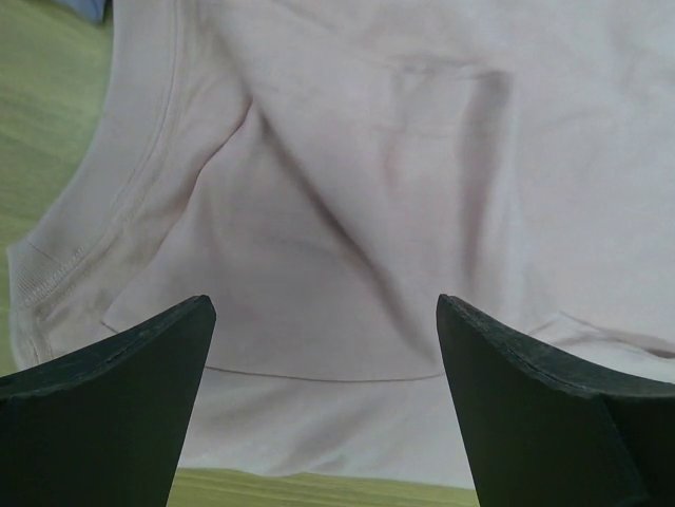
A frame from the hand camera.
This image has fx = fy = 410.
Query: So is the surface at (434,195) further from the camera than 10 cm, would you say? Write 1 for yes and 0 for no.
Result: 1
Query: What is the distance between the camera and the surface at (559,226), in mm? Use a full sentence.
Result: Measured from the camera, the surface at (559,226) is 218 mm away.
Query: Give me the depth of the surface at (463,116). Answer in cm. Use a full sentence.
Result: The z-distance from the camera to the surface at (463,116) is 19.7 cm.
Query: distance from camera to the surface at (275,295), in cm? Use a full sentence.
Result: The z-distance from the camera to the surface at (275,295) is 19.7 cm.
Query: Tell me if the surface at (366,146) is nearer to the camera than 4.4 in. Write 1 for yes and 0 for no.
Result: 0
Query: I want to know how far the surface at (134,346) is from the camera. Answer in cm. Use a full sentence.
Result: In camera coordinates, the surface at (134,346) has a depth of 9.7 cm.
